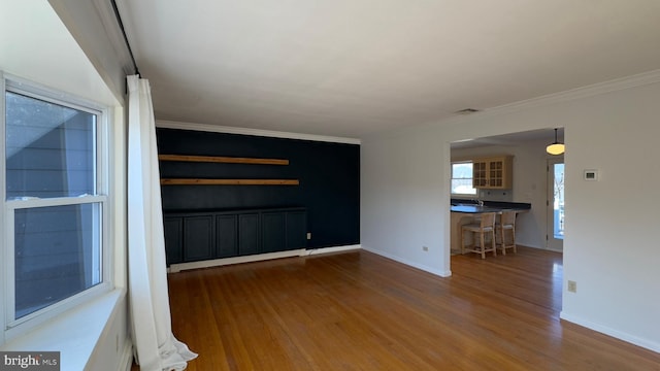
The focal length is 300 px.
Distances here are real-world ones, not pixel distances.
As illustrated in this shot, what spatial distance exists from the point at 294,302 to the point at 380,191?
10.1 ft

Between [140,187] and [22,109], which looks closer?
[22,109]

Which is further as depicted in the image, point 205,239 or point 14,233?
point 205,239

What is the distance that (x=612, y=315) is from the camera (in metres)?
2.89

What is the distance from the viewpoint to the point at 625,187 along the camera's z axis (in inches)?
111

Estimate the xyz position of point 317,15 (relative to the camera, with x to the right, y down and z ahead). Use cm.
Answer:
(-7, -96, 171)

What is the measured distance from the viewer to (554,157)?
20.8 feet

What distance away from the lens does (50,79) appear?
1.63 m

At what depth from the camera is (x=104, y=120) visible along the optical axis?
2.22 metres

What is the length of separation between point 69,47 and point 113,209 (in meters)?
1.31

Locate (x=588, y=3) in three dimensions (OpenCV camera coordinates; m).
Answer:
(1.35, -0.95, 1.58)

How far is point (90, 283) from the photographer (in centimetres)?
204

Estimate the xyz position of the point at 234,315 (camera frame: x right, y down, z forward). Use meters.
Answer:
(-1.04, 1.42, 3.28)

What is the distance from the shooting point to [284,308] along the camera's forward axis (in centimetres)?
347

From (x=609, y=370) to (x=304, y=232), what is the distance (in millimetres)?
4321

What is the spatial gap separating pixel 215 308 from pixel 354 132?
3768 millimetres

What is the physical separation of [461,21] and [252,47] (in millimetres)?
1365

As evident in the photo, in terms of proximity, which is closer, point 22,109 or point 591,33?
point 22,109

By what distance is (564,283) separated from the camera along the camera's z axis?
325cm

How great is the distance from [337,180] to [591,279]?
4281 millimetres

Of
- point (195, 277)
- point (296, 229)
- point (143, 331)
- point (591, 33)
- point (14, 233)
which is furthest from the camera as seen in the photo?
point (296, 229)

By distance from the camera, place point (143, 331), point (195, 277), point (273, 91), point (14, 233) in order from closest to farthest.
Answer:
point (14, 233) < point (143, 331) < point (273, 91) < point (195, 277)

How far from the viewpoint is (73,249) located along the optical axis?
1941 millimetres
